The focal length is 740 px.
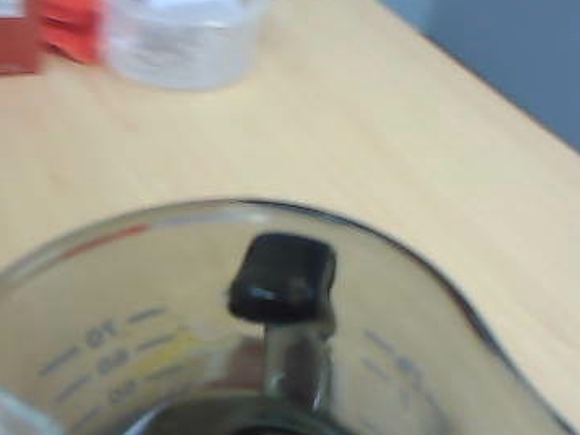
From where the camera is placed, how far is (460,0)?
229.7 centimetres

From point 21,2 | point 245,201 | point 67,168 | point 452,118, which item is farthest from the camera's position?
point 452,118

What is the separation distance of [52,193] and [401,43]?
1.480 ft

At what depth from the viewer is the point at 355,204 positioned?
580 millimetres

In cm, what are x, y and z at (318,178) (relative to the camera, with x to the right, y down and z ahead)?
(2.3, -3.2, 60.2)

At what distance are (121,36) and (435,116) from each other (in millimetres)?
300

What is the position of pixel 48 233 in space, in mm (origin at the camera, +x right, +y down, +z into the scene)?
(-163, 11, 506)

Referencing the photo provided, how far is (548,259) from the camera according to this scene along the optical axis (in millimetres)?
557

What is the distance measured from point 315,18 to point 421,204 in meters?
0.349

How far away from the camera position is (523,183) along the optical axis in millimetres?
637

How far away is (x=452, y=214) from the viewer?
58.7 centimetres

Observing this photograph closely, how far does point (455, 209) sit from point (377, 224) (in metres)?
0.073

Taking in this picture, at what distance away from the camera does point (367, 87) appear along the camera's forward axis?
74.0 centimetres

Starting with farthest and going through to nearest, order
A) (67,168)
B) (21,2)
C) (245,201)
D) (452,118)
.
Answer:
(452,118), (21,2), (67,168), (245,201)

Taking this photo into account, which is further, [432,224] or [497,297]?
[432,224]

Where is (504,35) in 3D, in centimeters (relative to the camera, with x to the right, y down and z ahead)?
(61.0, -51.9, 211.5)

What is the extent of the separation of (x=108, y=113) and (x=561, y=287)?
1.287ft

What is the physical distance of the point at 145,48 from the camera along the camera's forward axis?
26.40 inches

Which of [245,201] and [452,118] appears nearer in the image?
[245,201]

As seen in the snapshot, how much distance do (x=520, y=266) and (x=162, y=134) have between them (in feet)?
1.008

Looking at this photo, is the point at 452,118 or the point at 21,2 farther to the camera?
the point at 452,118

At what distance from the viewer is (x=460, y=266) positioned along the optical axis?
0.536 metres

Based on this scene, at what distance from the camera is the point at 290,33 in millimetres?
818
